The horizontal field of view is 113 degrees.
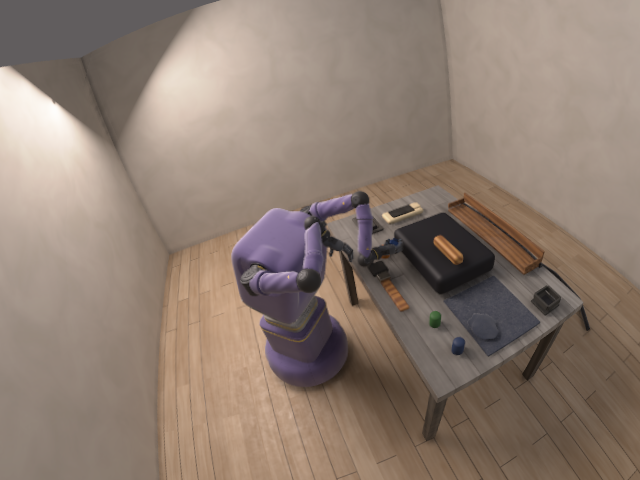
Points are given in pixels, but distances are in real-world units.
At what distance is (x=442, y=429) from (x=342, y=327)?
41.48 inches

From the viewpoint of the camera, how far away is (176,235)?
11.665ft

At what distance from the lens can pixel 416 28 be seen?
9.984 ft

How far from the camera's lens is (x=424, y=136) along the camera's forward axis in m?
3.847

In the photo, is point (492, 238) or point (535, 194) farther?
point (535, 194)

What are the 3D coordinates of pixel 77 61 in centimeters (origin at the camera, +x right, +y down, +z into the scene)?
(-229.5, -169.0, 211.9)

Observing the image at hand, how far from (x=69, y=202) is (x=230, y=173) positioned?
6.066ft

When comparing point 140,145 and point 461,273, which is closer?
point 461,273

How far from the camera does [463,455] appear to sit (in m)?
1.397

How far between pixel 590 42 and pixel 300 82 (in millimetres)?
2760

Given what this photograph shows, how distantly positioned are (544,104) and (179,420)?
13.096 feet

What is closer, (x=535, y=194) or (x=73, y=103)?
(x=73, y=103)

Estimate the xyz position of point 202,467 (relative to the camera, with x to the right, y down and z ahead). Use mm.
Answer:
(-744, 1440, 1598)

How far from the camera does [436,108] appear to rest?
367.7 centimetres

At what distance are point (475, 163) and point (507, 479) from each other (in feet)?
11.505

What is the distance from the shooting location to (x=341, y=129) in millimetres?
3493

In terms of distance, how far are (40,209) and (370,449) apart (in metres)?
2.394

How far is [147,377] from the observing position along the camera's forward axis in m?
2.066

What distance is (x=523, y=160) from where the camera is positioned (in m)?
2.859

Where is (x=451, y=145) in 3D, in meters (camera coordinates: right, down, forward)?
(1.796, -1.291, 4.039)

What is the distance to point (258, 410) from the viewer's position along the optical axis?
6.249ft

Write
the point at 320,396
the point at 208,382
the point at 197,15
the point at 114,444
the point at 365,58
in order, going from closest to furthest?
1. the point at 114,444
2. the point at 320,396
3. the point at 208,382
4. the point at 197,15
5. the point at 365,58

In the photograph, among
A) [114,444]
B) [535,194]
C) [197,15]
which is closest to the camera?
[114,444]
